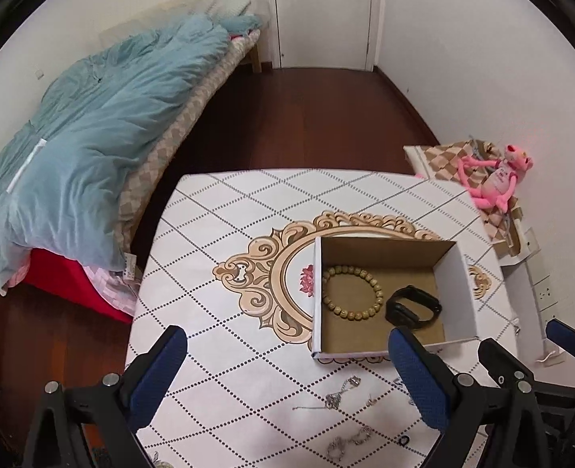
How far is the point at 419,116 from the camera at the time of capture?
4.111ft

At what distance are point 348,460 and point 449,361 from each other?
0.17m

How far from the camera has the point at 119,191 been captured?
0.38 m

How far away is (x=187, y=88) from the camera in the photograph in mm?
600

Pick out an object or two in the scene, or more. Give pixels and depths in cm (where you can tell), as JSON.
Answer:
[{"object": "wooden bead bracelet", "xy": [351, 292]}, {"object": "pink plush toy", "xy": [493, 176]}, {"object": "blue duvet", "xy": [84, 152]}, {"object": "open cardboard box", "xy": [459, 292], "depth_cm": 23.1}, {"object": "table", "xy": [224, 232], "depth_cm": 35.1}, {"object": "black wristband", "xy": [413, 306]}]

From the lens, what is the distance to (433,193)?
0.38 meters

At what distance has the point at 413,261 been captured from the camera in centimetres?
28.7

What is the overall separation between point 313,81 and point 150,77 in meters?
1.53

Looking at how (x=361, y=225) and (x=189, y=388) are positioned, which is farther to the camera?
(x=361, y=225)

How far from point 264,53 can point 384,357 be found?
93.77 inches

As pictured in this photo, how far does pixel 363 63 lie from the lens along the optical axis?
1.82 metres

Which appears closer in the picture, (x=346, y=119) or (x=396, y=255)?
(x=396, y=255)

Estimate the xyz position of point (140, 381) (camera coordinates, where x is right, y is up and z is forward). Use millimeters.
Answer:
(-51, -49, 62)

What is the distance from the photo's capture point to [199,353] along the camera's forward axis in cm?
25.5

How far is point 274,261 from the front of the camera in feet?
1.05

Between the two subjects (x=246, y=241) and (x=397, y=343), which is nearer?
(x=397, y=343)

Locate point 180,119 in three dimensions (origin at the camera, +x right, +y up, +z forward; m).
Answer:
(-0.296, 0.328, 0.592)

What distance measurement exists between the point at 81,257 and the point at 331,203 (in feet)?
1.37
